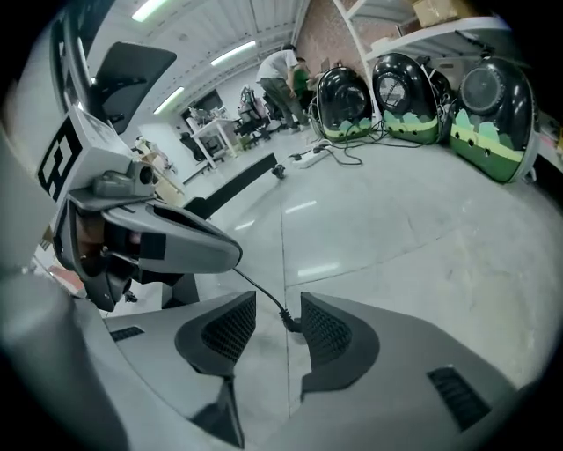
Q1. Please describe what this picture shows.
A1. A wide-angle view from a gripper with dark textured jaws shows an indoor workspace with a pale floor, several rounded black cases with green decoration near shelving, and people in the background.

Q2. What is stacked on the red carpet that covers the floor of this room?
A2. The floor is bare and pale grey, not red carpet.

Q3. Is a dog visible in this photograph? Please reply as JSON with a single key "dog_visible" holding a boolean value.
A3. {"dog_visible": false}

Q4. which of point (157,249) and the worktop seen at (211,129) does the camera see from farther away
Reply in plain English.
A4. The worktop seen at (211,129), it's more distant.

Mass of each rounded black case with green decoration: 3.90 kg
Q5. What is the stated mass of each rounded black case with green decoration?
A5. The stated mass of each case is 3.90 kg.

